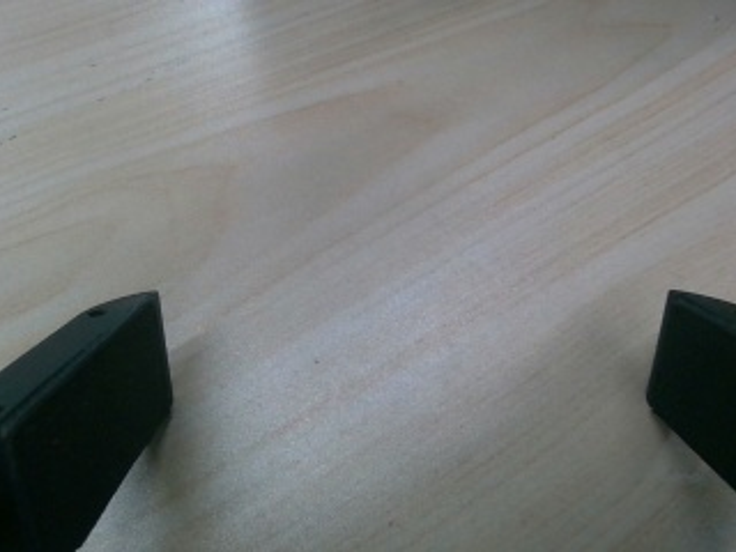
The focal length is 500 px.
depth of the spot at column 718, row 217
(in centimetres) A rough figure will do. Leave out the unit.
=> 14
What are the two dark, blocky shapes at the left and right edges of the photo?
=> They look like the fingers of the gripper that the camera is mounted on.
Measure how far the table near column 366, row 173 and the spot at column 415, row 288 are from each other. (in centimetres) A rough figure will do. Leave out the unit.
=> 4
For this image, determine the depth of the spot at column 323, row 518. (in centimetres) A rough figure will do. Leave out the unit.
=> 10
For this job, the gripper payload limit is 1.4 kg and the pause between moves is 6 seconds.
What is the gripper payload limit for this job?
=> The gripper payload limit is 1.4 kg.
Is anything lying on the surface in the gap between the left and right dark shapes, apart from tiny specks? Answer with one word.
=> No
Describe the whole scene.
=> The view looks down at a pale surface with diagonal wood grain and a few tiny dark specks. A dark gripper finger reaches in from each side, and there is no object between them. Soft light reflects off the surface, with a brighter patch near the top left.
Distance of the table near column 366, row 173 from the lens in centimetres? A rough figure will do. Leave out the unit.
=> 14
